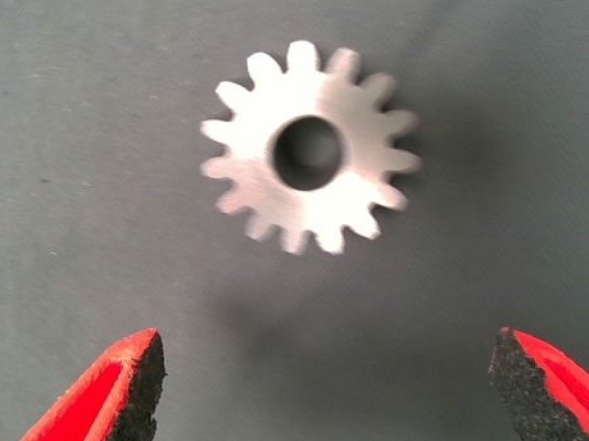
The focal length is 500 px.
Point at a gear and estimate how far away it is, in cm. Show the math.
Location: (303, 92)
Edge pixels: (310, 42), (310, 231)
Span in the image = 231 - 42 = 189 px
Physical span: about 4.2 cm
Depth = focal length * physical span / span in the image = 500 * 4.2 / 189 = 11.1 cm
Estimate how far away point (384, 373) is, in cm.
13.4
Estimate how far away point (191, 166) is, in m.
0.12
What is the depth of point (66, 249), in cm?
13.1
